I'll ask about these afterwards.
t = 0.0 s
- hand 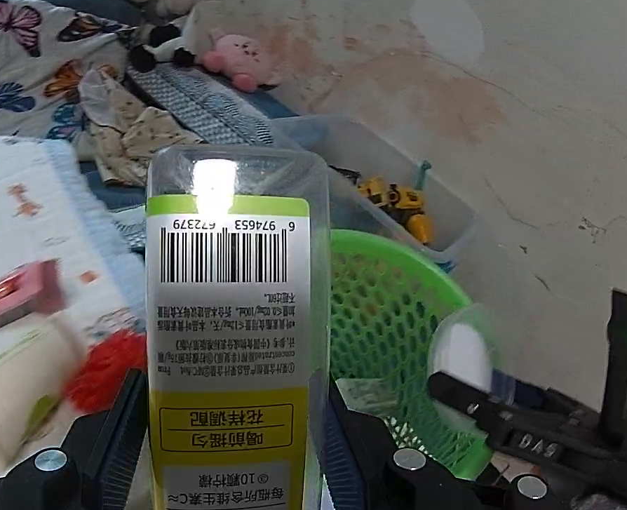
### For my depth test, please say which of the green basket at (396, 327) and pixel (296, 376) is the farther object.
The green basket at (396, 327) lies farther out.

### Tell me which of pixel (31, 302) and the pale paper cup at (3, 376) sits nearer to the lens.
The pale paper cup at (3, 376) is the nearer one.

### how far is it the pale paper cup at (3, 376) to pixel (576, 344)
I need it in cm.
Approximately 105.0 centimeters.

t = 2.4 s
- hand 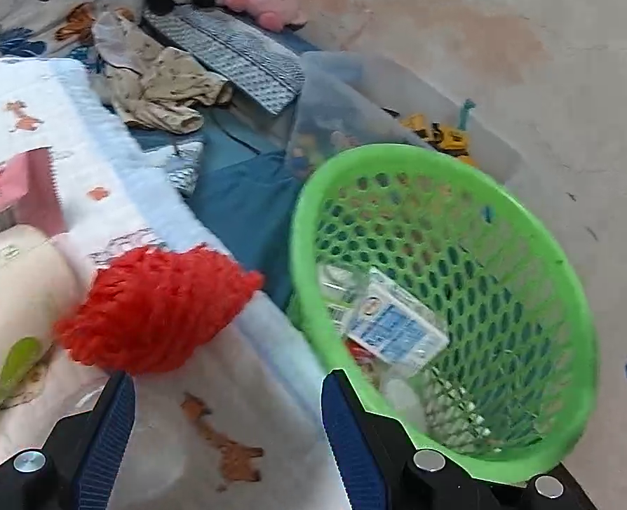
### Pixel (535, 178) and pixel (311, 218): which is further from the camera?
Farther: pixel (535, 178)

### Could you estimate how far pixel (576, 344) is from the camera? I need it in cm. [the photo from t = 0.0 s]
86.1 centimeters.

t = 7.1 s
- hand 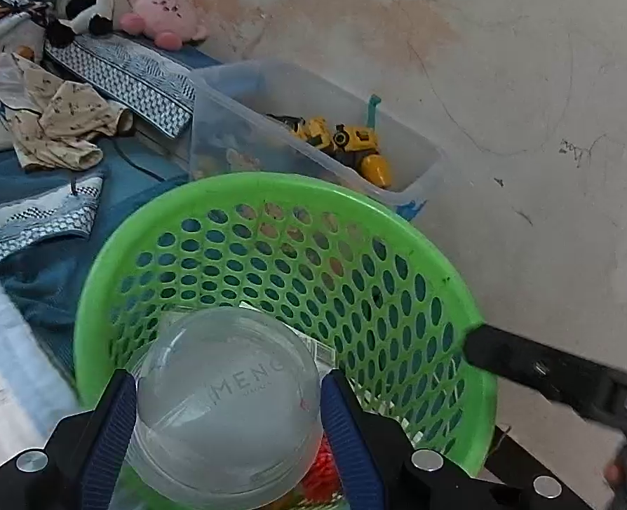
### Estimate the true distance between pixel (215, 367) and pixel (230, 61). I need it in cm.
My estimate is 102.3 centimeters.

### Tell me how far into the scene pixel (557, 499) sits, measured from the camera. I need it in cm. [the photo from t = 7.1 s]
The camera is 6.4 centimeters from pixel (557, 499).

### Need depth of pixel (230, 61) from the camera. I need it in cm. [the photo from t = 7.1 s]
Pixel (230, 61) sits about 98.9 centimeters away.

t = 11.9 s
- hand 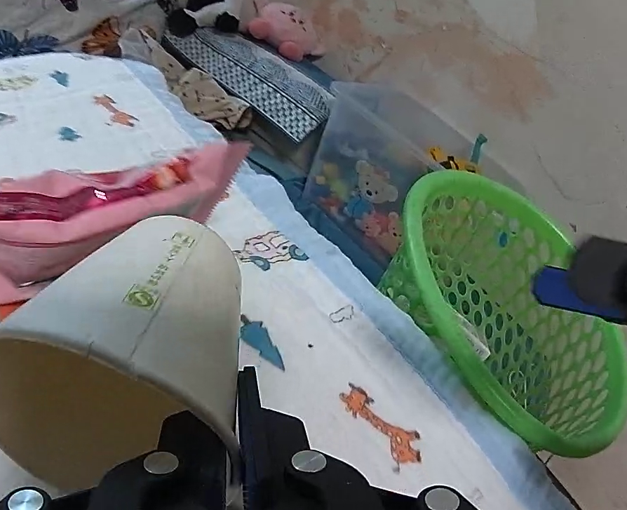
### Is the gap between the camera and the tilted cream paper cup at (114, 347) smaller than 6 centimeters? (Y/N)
N

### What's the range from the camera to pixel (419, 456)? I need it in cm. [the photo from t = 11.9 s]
The depth is 19.2 centimeters.

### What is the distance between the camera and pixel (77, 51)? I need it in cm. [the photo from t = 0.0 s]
It's roughly 89.1 centimeters from the lens.

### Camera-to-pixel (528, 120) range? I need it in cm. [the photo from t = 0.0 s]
Depth: 81.4 centimeters.

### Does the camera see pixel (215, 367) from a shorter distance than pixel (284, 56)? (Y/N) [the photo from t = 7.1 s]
Y

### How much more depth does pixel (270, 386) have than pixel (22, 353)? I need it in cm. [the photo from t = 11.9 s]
Roughly 8.4 centimeters.

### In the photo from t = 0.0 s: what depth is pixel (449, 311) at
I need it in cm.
Looks like 44.8 centimeters.

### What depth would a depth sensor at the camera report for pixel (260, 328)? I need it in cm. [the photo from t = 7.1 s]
Around 13.1 centimeters.

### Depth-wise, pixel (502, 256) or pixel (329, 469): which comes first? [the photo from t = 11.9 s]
Looks like pixel (329, 469).

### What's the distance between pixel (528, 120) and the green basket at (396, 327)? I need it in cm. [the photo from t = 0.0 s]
approx 61.0 centimeters

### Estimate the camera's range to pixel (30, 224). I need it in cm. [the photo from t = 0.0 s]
Around 32.4 centimeters.

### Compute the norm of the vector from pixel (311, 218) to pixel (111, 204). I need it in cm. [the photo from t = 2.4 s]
Around 12.5 centimeters, point to point.

